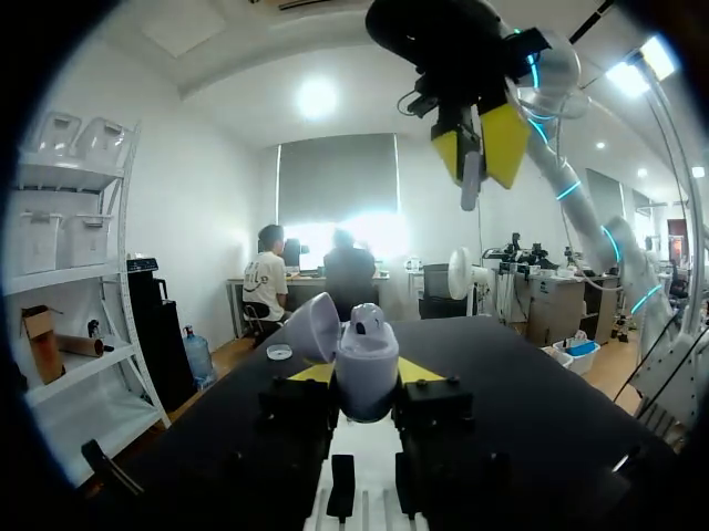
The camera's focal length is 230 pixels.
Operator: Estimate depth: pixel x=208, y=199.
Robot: about 189.8 cm
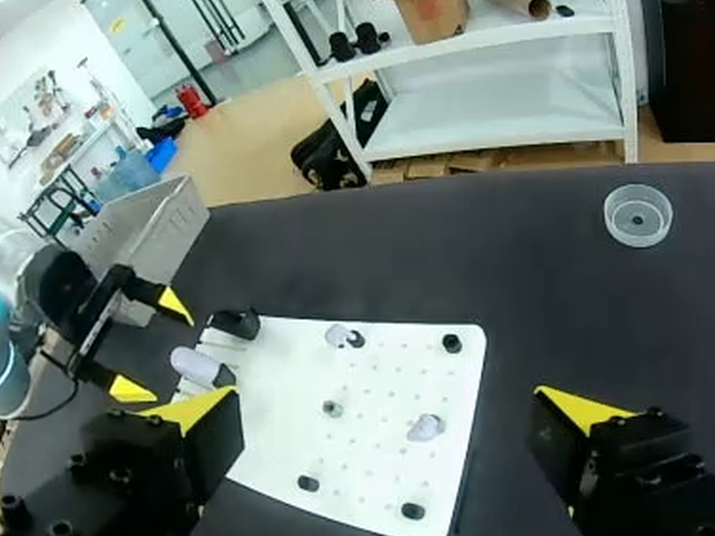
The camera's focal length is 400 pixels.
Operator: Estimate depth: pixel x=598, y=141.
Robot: about 132.1 cm
